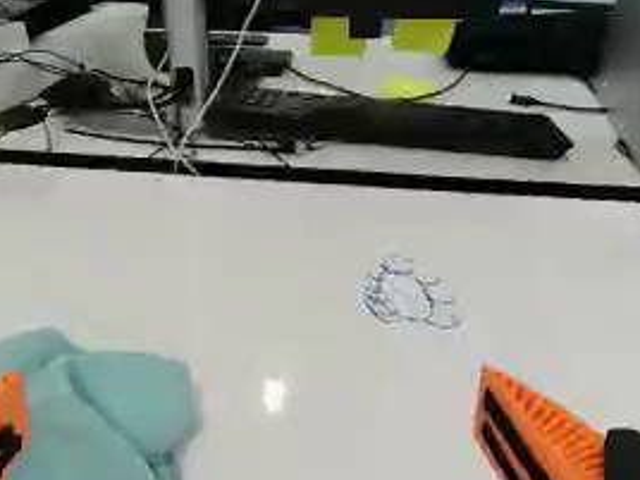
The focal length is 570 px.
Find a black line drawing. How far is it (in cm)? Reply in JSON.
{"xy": [400, 297], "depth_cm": 47.7}
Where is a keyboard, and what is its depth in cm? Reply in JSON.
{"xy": [266, 113], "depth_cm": 70.9}
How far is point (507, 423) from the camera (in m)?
0.16
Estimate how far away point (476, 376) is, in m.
0.40
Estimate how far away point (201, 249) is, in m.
0.54
